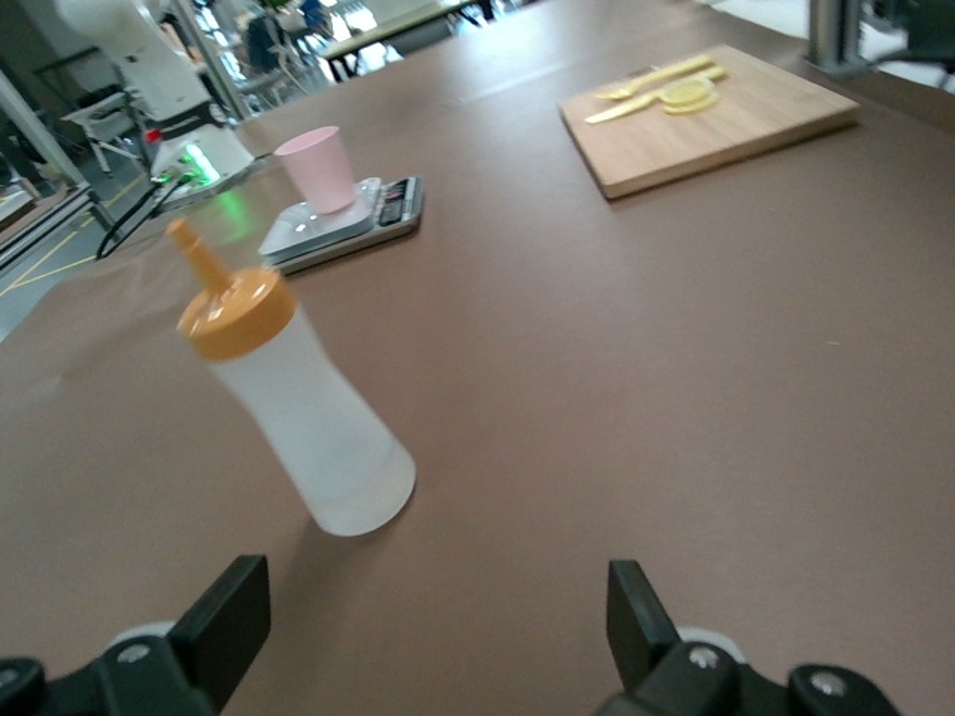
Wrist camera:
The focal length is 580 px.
What gripper opening do I need for the pink cup (centimetres)? 6.8 centimetres wide.
When you look at this picture and think about how far things are from the camera, which would you say is nearer, the scale or the bottle? Pretty sure it's the bottle.
How far is it from the scale at (303, 239) over to the bottle at (246, 324) (centimetres)? About 44.9 centimetres, straight-line.
